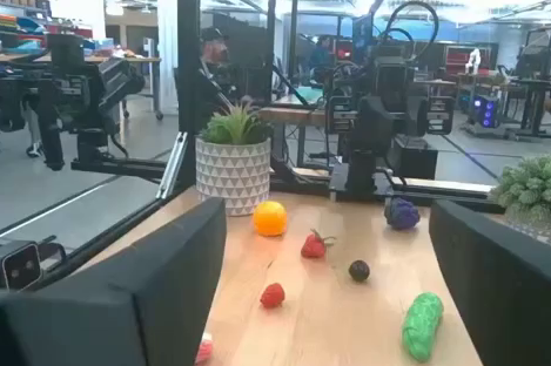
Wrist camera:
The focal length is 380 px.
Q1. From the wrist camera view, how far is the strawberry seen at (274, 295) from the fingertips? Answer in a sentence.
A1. The strawberry seen at (274, 295) lies roughly 13.1 inches from the fingertips.

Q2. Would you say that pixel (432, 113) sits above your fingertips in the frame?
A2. Yes.

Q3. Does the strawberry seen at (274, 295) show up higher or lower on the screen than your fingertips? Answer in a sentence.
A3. The strawberry seen at (274, 295) is lower in the 2D image.

